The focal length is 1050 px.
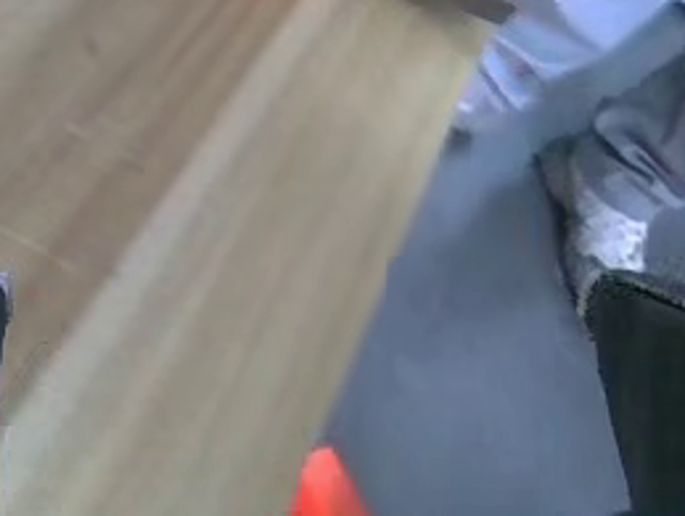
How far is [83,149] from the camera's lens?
21.7cm

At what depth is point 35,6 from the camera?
22.7cm

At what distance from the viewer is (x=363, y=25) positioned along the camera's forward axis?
0.972ft

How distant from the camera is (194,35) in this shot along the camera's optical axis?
25.4 centimetres

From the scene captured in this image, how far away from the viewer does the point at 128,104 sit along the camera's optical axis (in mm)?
230

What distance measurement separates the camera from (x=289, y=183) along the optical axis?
0.250 m

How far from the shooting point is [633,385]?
101mm

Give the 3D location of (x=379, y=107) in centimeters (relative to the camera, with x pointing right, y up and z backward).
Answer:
(0.9, 4.1, -28.4)

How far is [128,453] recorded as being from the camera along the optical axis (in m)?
0.193

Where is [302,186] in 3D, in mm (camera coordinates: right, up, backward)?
(-10, 17, -252)

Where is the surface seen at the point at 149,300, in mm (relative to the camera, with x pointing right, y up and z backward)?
(-39, -9, -211)

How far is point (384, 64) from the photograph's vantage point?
294 millimetres

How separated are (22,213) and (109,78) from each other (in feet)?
0.146
